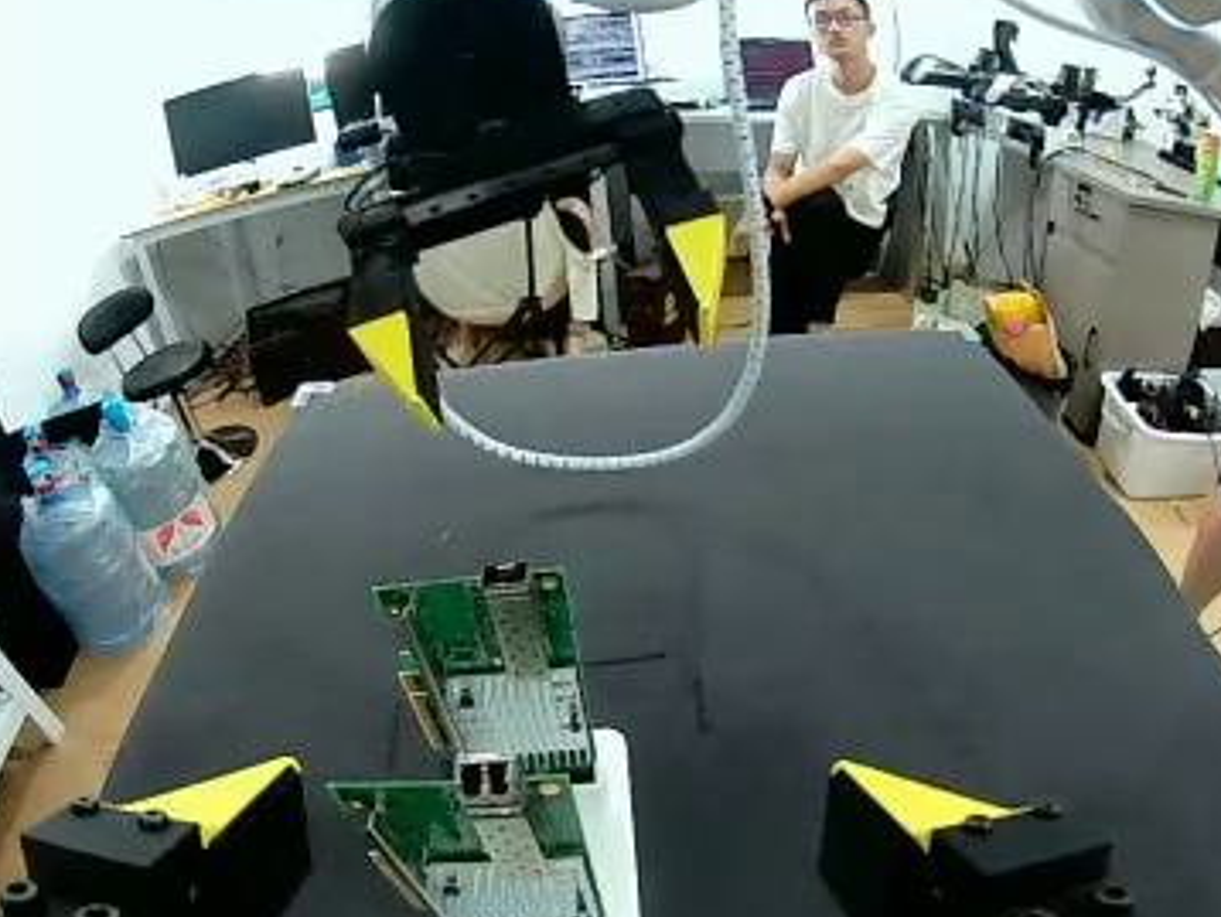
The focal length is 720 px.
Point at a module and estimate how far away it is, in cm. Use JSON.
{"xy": [486, 645], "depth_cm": 24.8}
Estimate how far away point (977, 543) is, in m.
0.414
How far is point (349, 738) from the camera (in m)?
0.366
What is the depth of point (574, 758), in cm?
28.8
